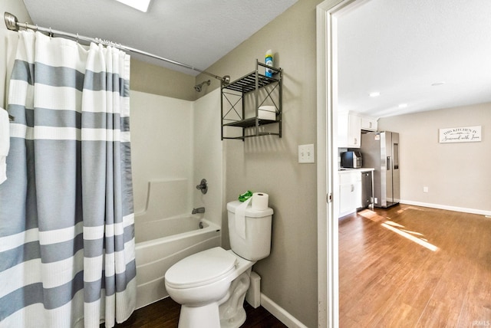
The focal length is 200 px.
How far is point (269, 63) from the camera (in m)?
1.407
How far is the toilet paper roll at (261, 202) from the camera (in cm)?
140.6
